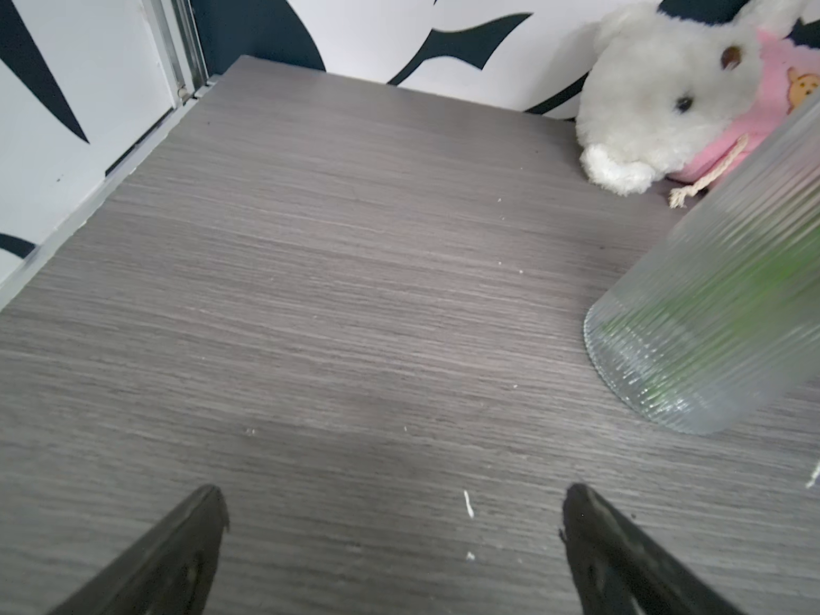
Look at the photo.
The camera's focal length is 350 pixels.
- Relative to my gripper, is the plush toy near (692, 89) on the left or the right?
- right
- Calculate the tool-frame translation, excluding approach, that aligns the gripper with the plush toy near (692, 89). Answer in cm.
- right: 22.8 cm and up: 10.4 cm
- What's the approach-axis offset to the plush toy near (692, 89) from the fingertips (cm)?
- 24.2 cm
